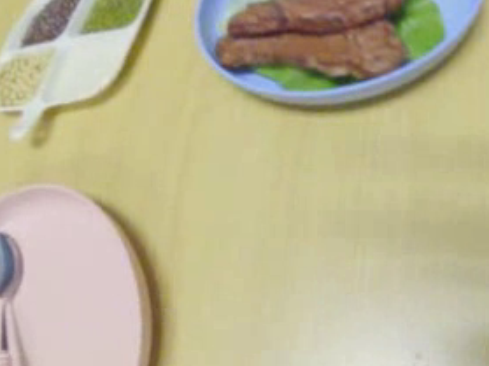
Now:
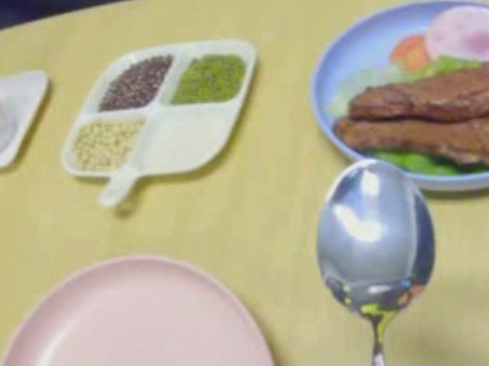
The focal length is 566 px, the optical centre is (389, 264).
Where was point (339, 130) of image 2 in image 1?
[218, 49]
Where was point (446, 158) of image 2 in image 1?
[316, 71]
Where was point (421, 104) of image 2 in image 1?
[294, 18]
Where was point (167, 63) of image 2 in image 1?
out of view
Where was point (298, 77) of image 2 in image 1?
out of view
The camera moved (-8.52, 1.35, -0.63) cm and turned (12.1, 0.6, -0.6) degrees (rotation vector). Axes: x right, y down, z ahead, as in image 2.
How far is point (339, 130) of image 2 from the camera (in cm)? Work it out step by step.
Match in image 1: (218, 49)
Lens distortion: too large to triangulate
Depth by eye ≈ 38.7 cm
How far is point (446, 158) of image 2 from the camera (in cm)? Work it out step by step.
Match in image 1: (316, 71)
Lens distortion: too large to triangulate
Depth by eye ≈ 37.3 cm
